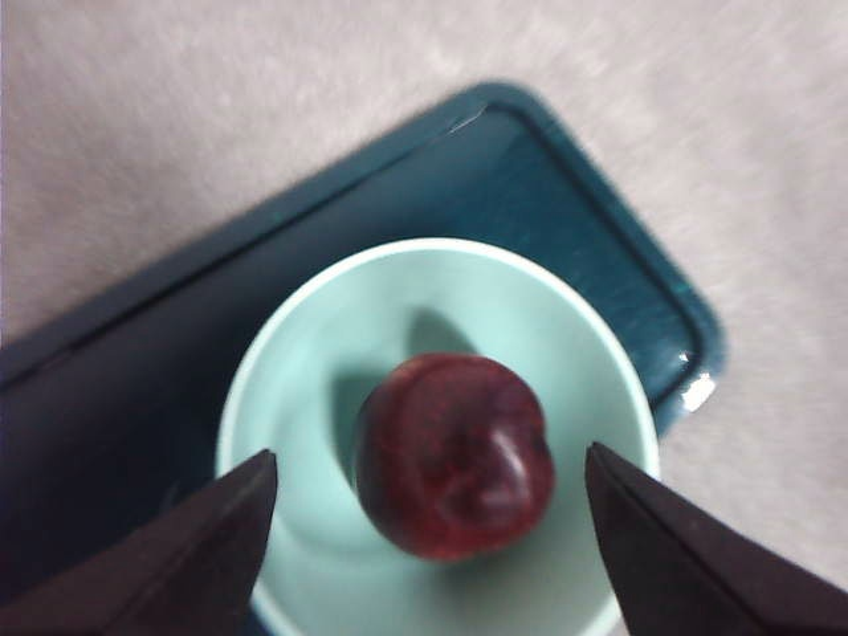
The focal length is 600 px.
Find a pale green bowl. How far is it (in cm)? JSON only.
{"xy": [333, 333], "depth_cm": 20.2}
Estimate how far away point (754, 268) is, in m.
0.283
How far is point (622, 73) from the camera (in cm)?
29.5
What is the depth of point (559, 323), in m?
0.201
